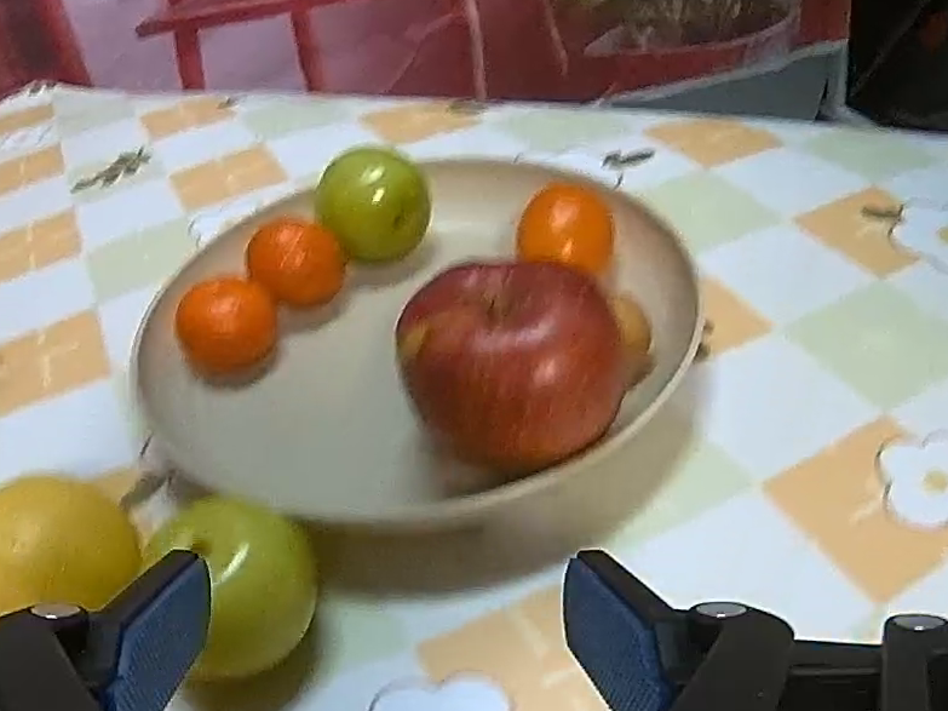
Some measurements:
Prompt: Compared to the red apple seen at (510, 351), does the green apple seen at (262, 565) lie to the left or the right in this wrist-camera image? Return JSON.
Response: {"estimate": "left"}

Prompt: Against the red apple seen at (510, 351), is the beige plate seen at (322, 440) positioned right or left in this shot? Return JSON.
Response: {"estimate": "left"}

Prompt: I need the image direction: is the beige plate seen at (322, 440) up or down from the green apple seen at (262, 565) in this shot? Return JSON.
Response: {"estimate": "up"}

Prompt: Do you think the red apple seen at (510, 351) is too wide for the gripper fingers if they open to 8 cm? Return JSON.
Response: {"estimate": false}

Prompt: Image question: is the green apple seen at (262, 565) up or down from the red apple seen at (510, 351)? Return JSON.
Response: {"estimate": "down"}

